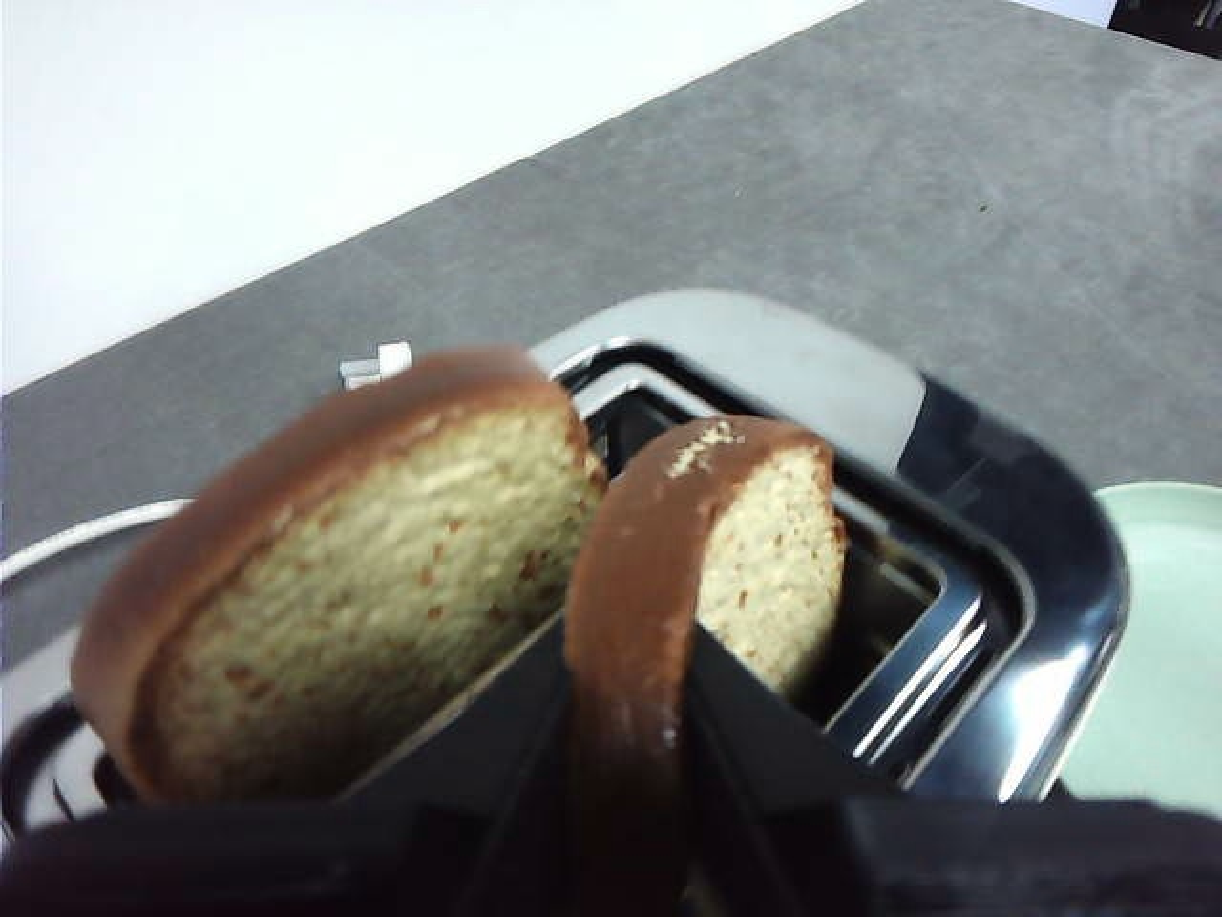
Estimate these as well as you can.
Give me the longest visible dimension of the bread at (x=379, y=553).
1: 0.100 metres 2: 0.066 metres
1

From this vantage point, how far off is the bread at (x=379, y=553)?
1: 0.053 metres 2: 0.154 metres 3: 0.090 metres 4: 0.031 metres
2

